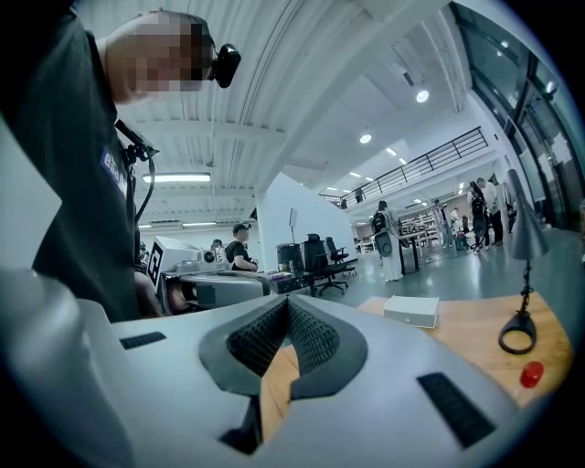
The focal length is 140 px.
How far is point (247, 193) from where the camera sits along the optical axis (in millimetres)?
3344

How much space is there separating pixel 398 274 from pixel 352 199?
380.1 centimetres

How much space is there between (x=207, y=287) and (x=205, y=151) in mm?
2522

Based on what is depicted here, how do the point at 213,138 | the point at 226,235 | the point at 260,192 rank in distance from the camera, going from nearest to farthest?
the point at 213,138
the point at 260,192
the point at 226,235

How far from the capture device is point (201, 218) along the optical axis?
4.031 m

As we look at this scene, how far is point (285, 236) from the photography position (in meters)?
3.312

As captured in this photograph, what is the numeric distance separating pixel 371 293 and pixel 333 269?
0.819 m

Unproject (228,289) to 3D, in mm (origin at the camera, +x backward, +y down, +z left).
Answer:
(-126, 60, 64)

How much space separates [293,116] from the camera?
5.001ft

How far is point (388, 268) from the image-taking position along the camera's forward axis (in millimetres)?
2096

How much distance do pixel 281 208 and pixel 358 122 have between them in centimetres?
285.6

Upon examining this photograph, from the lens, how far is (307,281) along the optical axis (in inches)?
66.23

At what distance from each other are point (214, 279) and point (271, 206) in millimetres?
3243

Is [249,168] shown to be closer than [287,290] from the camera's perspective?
No

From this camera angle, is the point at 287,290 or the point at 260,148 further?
the point at 260,148

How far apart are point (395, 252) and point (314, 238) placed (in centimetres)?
158.8

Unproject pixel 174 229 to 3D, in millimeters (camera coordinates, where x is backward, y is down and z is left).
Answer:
(-3780, -10, 3927)

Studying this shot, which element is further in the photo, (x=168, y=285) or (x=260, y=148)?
(x=260, y=148)

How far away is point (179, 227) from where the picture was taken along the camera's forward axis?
3872 millimetres

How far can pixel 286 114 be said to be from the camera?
151.8 cm

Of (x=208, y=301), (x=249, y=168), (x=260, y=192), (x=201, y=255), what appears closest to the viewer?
(x=208, y=301)

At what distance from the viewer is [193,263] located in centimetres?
17.0

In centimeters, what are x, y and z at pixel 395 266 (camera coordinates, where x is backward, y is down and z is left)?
(-201.0, 62.3, -177.0)
